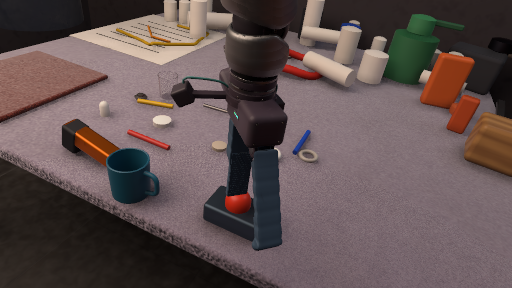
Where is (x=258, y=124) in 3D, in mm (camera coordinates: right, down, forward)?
(3, -23, 392)

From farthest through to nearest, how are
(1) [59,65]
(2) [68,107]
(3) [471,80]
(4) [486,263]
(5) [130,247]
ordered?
(3) [471,80] > (5) [130,247] > (1) [59,65] > (2) [68,107] > (4) [486,263]

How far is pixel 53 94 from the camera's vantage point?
1.059m

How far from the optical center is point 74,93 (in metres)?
1.117

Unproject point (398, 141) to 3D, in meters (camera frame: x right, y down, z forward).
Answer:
(0.488, -0.009, 1.131)

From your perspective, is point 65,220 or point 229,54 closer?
point 229,54

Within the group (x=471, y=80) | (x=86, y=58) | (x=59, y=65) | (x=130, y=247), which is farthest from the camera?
(x=471, y=80)

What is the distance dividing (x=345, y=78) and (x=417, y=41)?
0.402m

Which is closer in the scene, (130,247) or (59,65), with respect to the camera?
(59,65)

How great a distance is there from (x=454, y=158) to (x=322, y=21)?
1286 millimetres

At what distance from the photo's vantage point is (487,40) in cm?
175.0

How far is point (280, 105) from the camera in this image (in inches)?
18.00

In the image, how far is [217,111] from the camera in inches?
44.92

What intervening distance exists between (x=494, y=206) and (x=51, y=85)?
140.1 cm

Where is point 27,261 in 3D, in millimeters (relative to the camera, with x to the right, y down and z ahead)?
(-945, 486, 1367)

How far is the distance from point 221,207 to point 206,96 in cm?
33.5

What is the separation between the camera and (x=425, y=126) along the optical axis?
125.0 cm

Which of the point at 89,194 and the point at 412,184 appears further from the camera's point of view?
the point at 412,184

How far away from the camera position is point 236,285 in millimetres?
1398

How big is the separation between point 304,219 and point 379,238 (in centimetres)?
17.4

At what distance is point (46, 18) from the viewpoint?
1506 mm

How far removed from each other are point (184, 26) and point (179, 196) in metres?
1.333

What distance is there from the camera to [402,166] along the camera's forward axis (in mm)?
1008
